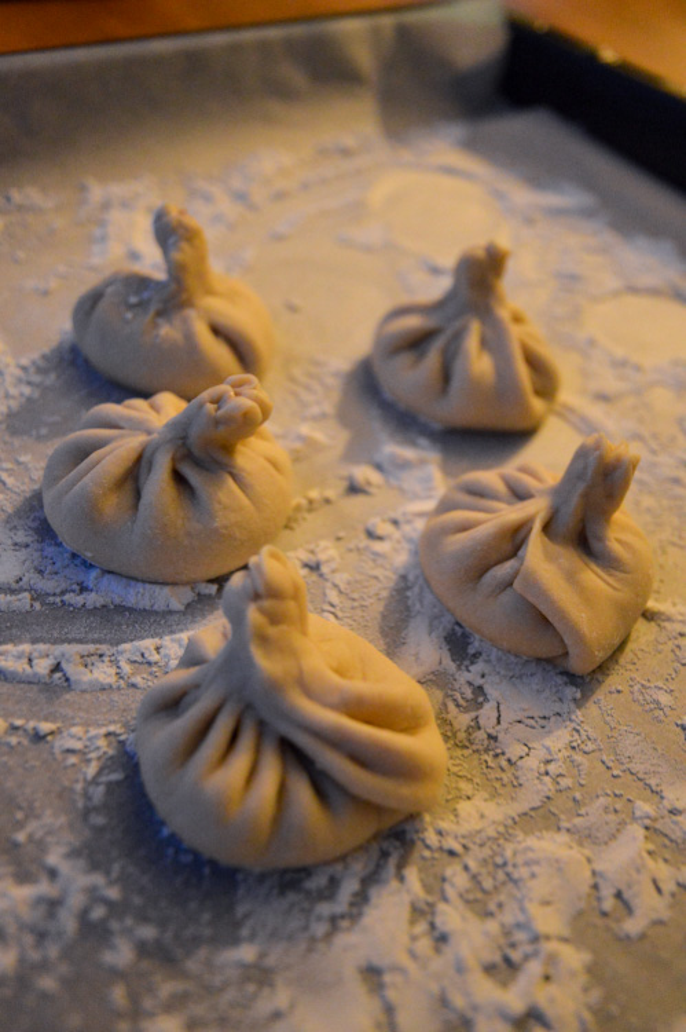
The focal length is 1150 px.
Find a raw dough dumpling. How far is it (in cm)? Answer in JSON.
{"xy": [285, 731], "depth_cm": 24.5}
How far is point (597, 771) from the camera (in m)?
0.277
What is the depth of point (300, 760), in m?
0.250
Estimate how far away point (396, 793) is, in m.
0.245
